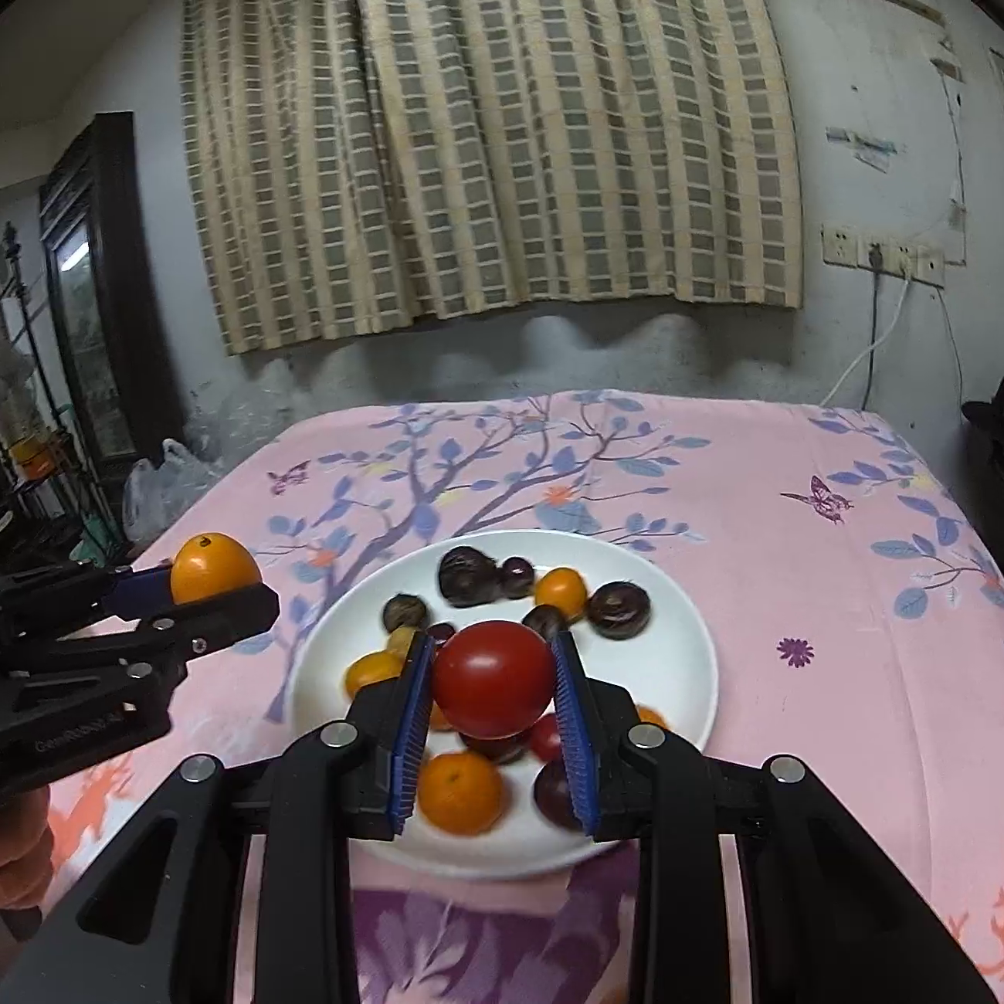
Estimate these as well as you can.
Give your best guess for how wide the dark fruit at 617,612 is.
4.2 cm.
